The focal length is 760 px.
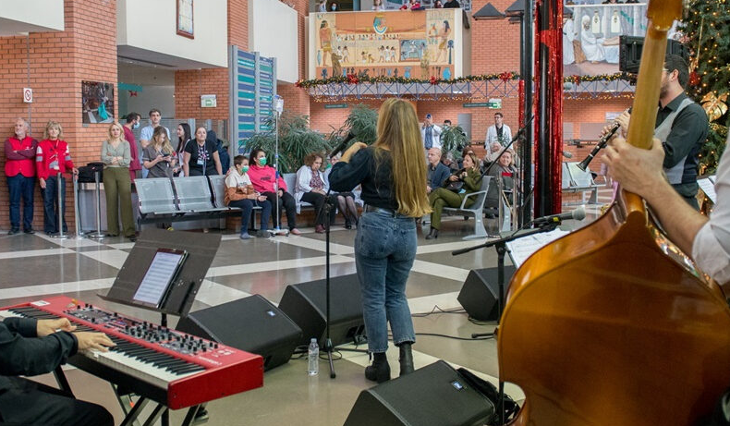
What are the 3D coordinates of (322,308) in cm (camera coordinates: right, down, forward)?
(-28, 63, 504)

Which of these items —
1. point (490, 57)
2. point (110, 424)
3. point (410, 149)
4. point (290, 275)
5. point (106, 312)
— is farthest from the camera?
point (490, 57)

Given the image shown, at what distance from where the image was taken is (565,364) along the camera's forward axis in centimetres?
169

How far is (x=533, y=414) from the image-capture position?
1.76 metres

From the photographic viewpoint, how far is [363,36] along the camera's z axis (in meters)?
20.8

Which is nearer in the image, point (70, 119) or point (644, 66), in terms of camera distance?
point (644, 66)

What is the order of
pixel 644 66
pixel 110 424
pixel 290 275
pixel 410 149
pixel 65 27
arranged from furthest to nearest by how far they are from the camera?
pixel 65 27 > pixel 290 275 > pixel 410 149 > pixel 110 424 > pixel 644 66

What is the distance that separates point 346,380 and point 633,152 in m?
3.30

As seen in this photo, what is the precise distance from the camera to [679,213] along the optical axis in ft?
5.12

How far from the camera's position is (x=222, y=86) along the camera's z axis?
16.0 metres

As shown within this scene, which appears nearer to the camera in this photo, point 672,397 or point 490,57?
point 672,397

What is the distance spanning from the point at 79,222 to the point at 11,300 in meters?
4.78

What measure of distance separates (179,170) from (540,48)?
8546mm

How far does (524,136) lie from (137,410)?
131 inches

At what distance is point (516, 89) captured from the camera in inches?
812

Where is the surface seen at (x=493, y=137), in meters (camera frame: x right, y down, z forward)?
(2.84, -1.68, 16.91)

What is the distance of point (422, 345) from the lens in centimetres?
536

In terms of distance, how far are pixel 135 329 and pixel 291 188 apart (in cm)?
936

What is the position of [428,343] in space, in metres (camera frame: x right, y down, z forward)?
(0.44, 0.91, 5.42)

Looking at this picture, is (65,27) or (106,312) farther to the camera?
(65,27)

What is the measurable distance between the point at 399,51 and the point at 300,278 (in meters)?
14.2

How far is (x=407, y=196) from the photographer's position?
13.7ft

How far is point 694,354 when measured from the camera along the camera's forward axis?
157 centimetres
